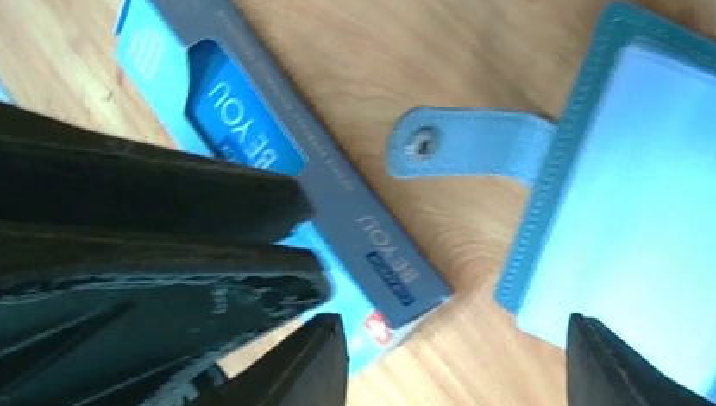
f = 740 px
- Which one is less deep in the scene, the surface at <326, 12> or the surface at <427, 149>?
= surface at <427, 149>
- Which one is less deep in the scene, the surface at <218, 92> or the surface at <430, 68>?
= surface at <430, 68>
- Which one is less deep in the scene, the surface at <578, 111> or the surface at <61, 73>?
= surface at <578, 111>
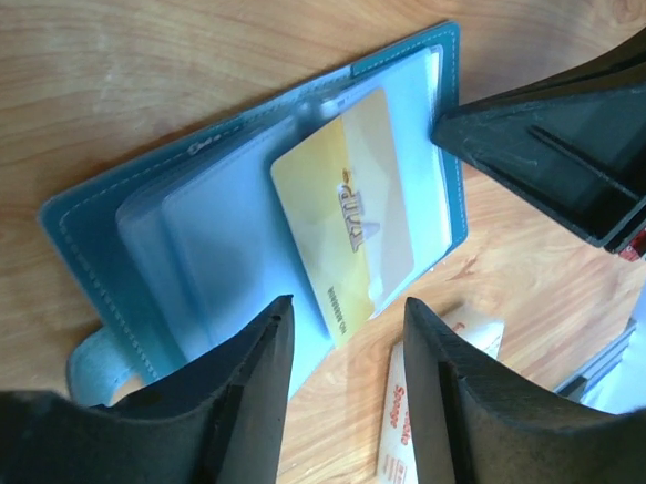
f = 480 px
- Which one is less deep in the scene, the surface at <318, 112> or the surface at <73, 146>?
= surface at <73, 146>
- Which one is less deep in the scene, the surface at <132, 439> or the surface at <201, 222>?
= surface at <132, 439>
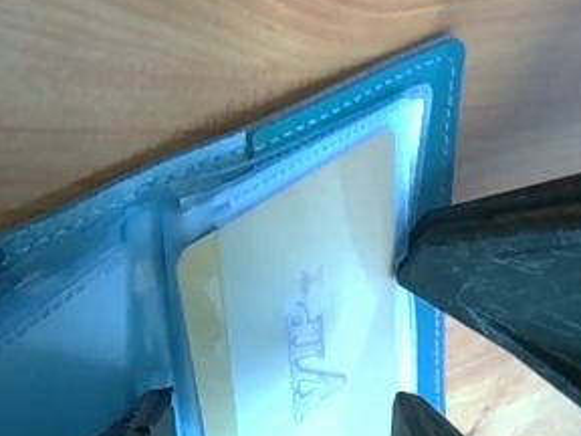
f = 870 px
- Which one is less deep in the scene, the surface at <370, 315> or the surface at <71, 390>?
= surface at <71, 390>
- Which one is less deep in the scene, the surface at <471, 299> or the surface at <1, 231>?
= surface at <1, 231>
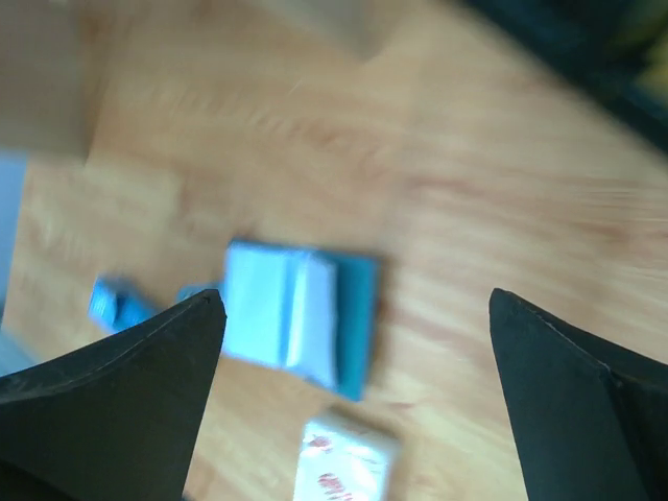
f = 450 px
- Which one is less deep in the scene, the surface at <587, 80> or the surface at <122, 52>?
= surface at <587, 80>
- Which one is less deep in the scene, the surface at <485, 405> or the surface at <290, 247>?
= surface at <485, 405>
